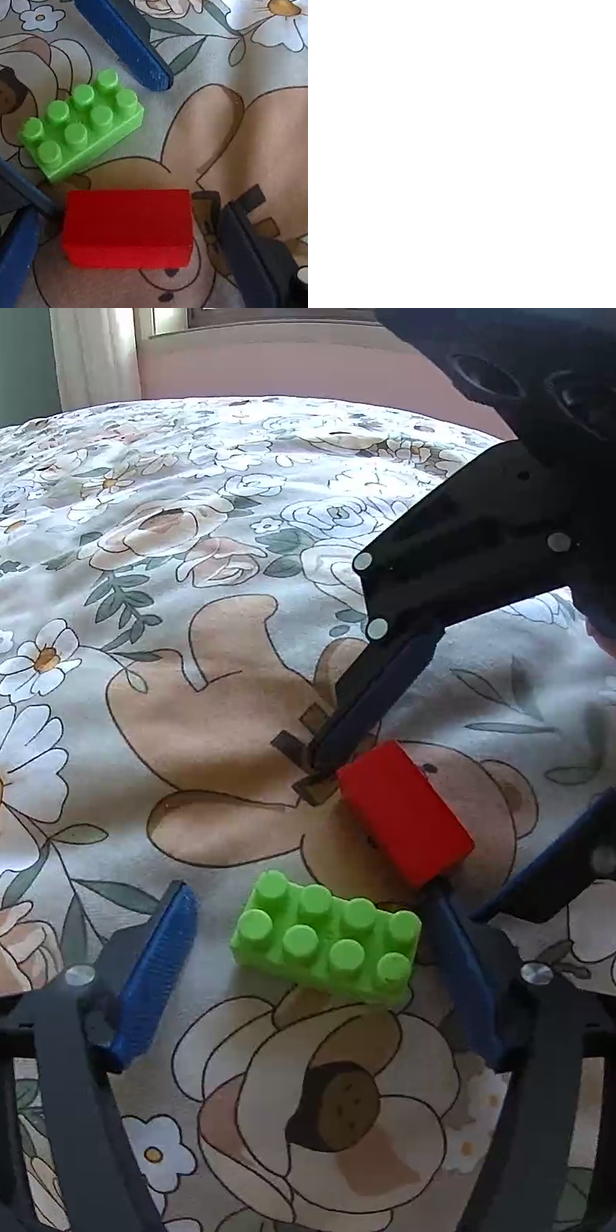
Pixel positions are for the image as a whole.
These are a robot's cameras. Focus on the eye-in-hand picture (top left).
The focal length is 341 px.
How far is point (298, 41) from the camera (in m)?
0.156
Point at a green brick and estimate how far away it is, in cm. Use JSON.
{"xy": [82, 125], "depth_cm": 11.1}
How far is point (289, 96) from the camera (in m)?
0.137
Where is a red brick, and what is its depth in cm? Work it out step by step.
Pixel: (127, 236)
Opposite edges: (62, 229), (193, 229)
Size in pixels = 193 - 62 = 131 px
True size ≈ 3.9 cm
Depth = focal length × true size / size in pixels = 341 × 3.9 / 131 = 10.2 cm
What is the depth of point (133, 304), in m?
0.098
